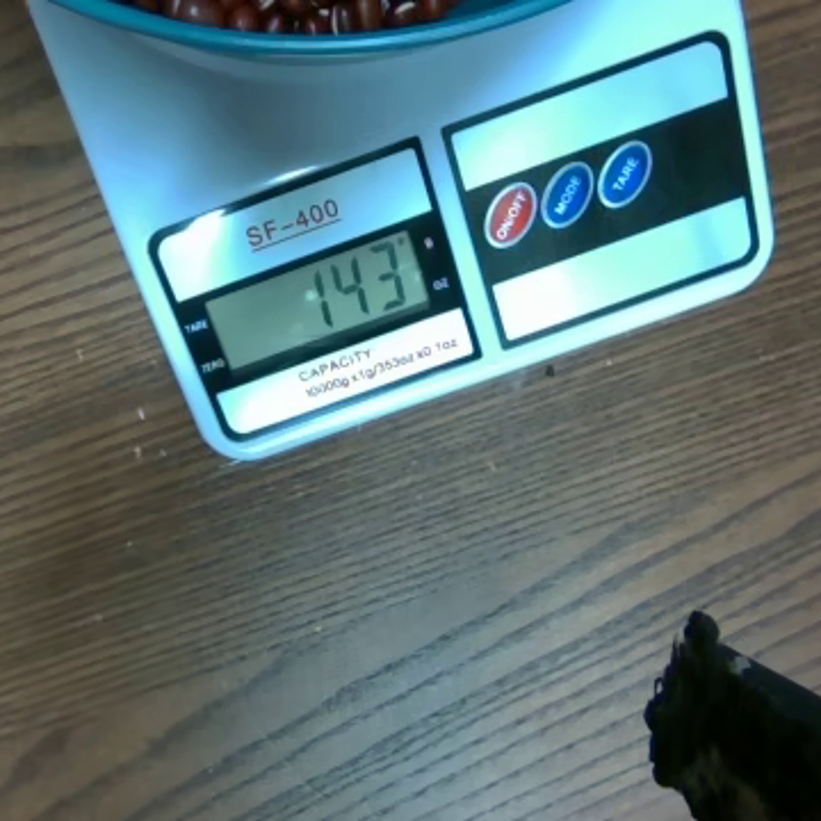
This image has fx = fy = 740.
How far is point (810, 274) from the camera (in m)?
0.20
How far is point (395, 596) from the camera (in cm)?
21.6
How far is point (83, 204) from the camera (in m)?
0.19
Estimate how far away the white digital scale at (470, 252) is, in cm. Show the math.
True span ≈ 16.0 cm
Edge pixels: (115, 230), (771, 230)
Span in the image = 771 - 115 = 656 px
Depth = focal length * true span / span in the image = 740 * 16.0 / 656 = 18.0 cm
